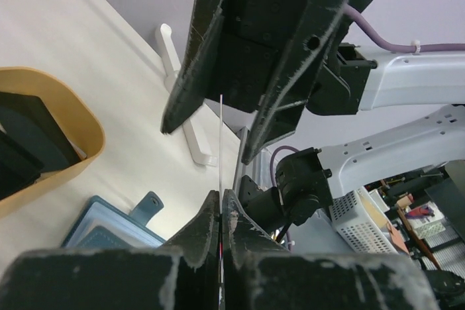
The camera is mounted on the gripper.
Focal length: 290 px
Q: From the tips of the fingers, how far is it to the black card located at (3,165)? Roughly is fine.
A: Roughly 7 inches.
